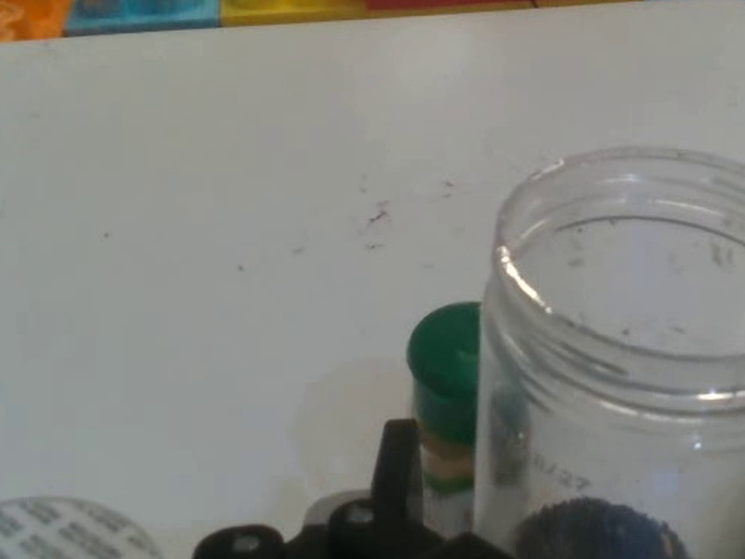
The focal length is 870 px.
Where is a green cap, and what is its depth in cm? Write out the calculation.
Pixel: (444, 338)
Endpoints: (443, 307), (443, 440)
Span in pixels = 440 - 307 = 133 px
Real span ~ 3.7 cm
Depth = focal length * real span / span in pixels = 870 * 3.7 / 133 = 24.2 cm
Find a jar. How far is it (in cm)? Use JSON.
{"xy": [618, 241], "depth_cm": 18.0}
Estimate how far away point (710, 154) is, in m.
0.507
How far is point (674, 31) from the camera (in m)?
0.636
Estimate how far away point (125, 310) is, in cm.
39.3
